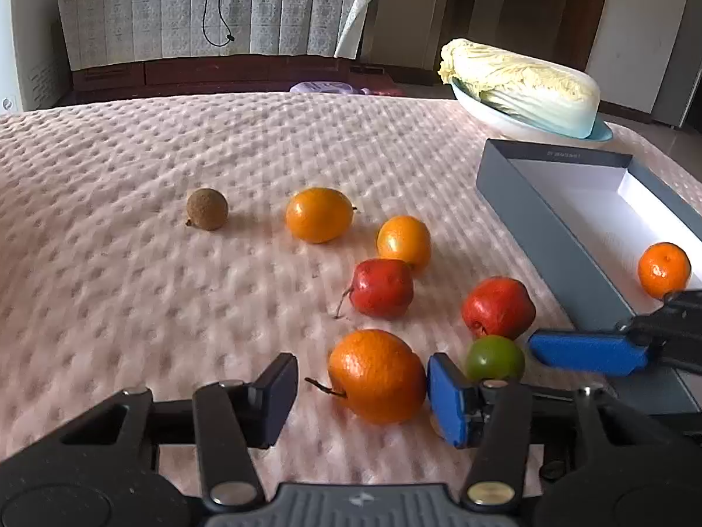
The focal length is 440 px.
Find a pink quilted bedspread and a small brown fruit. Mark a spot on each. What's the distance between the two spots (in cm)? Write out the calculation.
Pink quilted bedspread: at (55, 279), depth: about 19.9 cm
Small brown fruit: at (207, 208), depth: about 24.5 cm
Offset in the image plane: about 9.1 cm
Depth offset = 24.5 - 19.9 = 4.6 cm
Distance = sqrt(offset in the image plane^2 + depth offset^2) = sqrt(9.1^2 + 4.6^2) = 10.2 cm
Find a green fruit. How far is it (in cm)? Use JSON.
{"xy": [492, 355], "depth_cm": 18.1}
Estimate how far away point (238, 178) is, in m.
0.301
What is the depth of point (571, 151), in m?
0.338
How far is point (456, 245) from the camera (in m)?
0.275
